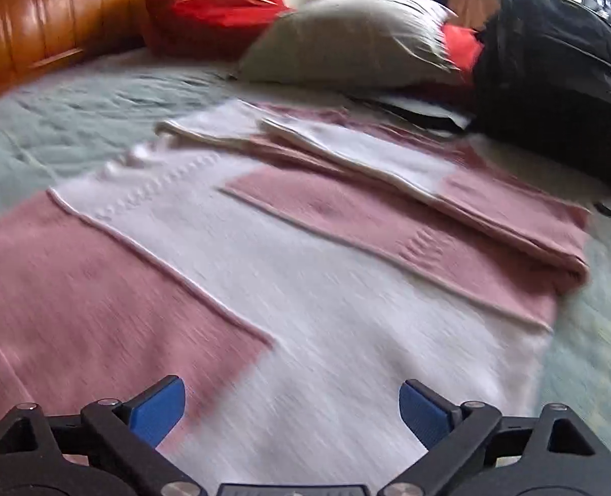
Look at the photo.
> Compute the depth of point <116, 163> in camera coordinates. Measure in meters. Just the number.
0.366
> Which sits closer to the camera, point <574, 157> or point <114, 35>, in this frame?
point <574, 157>
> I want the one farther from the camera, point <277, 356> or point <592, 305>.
point <592, 305>
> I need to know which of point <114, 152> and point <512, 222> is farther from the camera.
point <114, 152>
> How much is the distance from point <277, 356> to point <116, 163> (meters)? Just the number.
0.298
